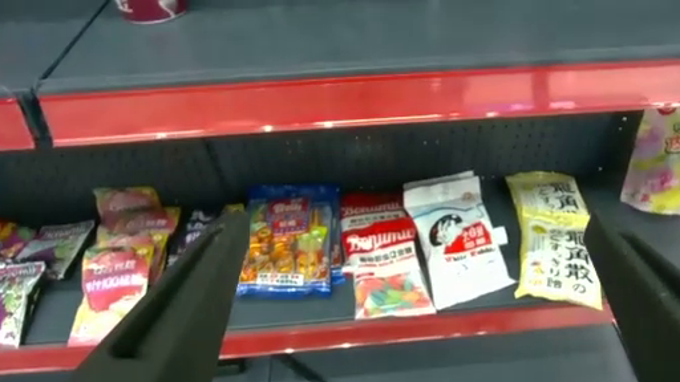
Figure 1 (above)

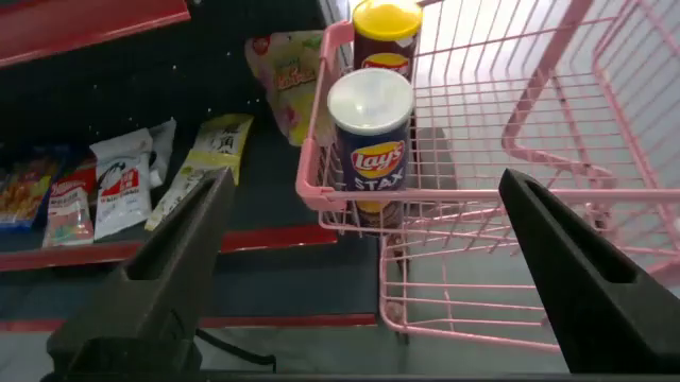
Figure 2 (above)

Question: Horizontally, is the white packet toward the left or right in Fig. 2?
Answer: left

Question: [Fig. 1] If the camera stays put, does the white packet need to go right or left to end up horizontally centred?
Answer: left

